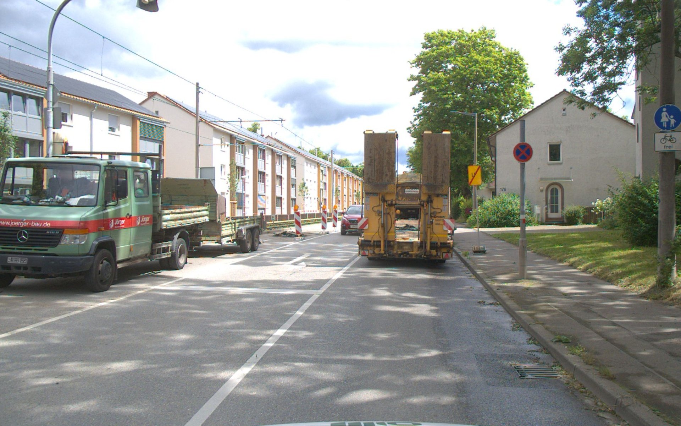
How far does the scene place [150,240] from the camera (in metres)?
12.2

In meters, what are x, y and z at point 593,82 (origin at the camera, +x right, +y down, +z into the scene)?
(10.11, -4.95, 23.43)

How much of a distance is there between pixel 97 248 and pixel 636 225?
1294 centimetres

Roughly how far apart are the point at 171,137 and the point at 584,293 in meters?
50.6

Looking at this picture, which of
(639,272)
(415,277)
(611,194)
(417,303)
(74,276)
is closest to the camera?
(417,303)

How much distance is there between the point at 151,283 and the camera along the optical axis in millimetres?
11428

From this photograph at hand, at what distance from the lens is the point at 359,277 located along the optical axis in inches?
511

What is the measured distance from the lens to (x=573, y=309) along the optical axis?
825 centimetres

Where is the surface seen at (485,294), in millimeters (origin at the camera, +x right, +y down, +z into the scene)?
(2644, 1528, 10892)

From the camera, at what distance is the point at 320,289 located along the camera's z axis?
10.9 m

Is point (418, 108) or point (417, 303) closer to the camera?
point (417, 303)

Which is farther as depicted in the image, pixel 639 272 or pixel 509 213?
pixel 509 213

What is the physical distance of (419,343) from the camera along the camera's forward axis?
6803 millimetres

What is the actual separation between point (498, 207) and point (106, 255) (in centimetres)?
3177

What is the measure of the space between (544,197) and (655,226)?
2571 centimetres

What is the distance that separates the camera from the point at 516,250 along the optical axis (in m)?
19.1

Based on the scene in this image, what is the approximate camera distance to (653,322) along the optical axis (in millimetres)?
7205

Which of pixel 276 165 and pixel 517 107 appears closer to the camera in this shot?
pixel 517 107

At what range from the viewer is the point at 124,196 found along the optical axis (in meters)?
10.3

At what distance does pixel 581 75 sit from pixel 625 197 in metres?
8.87

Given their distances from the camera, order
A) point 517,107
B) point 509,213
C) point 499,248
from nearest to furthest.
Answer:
point 499,248
point 509,213
point 517,107

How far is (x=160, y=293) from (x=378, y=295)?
391cm

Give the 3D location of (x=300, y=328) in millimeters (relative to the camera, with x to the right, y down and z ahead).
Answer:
(-602, 1479, 7495)
